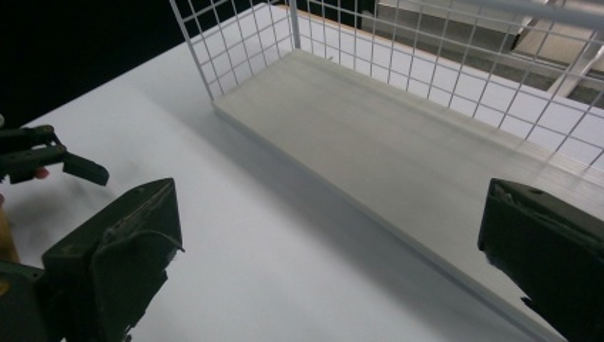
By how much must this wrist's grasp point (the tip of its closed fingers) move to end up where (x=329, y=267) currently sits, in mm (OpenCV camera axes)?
(14, 68, 135)

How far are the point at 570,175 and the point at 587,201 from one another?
25 mm

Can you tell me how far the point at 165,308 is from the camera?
24.5 centimetres

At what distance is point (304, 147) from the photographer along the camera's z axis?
1.024 ft

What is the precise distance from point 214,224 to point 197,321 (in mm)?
84

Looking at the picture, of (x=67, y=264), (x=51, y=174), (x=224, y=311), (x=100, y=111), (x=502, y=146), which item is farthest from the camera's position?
(x=100, y=111)

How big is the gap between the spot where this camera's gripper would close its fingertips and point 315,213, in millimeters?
170

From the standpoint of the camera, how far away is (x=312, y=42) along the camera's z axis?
460 mm

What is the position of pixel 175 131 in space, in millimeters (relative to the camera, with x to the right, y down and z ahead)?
(-153, -49, 377)

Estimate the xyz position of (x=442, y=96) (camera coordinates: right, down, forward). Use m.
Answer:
(0.164, -0.088, 0.357)

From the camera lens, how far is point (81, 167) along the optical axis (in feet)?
0.936

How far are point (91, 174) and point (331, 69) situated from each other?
290 millimetres

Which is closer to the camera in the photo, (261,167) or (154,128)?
(261,167)

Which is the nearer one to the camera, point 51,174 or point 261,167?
point 261,167

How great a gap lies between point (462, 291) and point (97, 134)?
435mm

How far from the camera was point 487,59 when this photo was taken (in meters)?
1.458

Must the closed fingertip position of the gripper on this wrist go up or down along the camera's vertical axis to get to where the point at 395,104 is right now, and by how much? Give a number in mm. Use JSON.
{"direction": "up", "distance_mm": 81}

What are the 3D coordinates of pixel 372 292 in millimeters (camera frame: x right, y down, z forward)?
(54, 91, 231)

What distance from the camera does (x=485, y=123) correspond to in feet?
0.990

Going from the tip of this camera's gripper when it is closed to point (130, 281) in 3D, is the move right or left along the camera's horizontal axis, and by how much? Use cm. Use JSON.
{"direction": "left", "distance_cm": 4.6}

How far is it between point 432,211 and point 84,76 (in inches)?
34.40

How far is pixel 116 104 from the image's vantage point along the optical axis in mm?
430

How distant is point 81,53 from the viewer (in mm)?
750

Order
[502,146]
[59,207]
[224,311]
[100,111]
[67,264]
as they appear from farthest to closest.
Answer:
1. [100,111]
2. [59,207]
3. [502,146]
4. [224,311]
5. [67,264]

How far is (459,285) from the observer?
225 millimetres

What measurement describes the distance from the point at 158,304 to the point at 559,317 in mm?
260

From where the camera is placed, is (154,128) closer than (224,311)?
No
